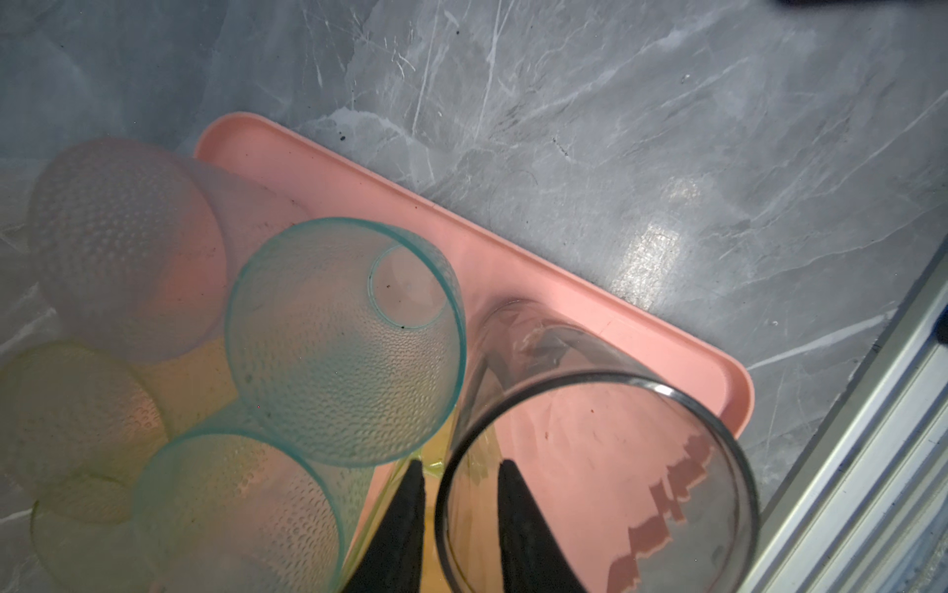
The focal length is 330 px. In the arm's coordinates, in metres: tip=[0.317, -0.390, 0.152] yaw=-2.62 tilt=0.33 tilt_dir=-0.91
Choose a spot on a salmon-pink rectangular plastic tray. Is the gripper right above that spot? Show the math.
Salmon-pink rectangular plastic tray: at (245, 143)
Spot straight below the gripper: (464, 479)
Gap right in the image ≈ -0.140 m
Gap up in the image ≈ 0.119 m
Image right, in the arm's axes = (cos(yaw), sin(yaw)) = (cos(-2.62), sin(-2.62)) = (-0.867, -0.498)
Image up, in the arm's axes = (-sin(yaw), cos(yaw)) = (0.498, -0.867)
Move = gap right · image right + gap up · image up = -0.140 · (-0.867, -0.498) + 0.119 · (0.498, -0.867) = (0.181, -0.033) m
Goal = tip + move = (0.317, -0.390) + (0.181, -0.033) = (0.498, -0.423) m
Distance to move = √(0.181² + (-0.033)²) = 0.184 m
Lined up (within 0.02 m)? 0.184 ≥ 0.02, so no
